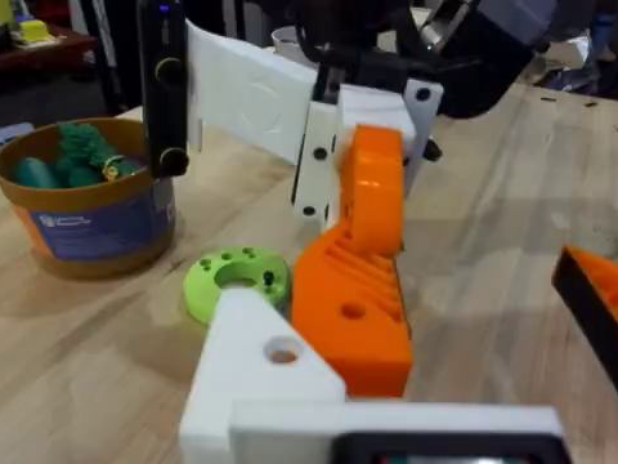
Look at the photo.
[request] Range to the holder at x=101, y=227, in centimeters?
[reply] ~39.0cm.
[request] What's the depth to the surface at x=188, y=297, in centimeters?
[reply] ~38.3cm.
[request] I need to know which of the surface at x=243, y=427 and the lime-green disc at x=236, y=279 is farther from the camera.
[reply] The lime-green disc at x=236, y=279.
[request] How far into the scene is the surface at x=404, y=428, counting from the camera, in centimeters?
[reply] ~9.7cm.
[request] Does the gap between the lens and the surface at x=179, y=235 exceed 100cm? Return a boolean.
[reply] False
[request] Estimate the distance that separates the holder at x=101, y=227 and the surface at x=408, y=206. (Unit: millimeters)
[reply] ~313mm.
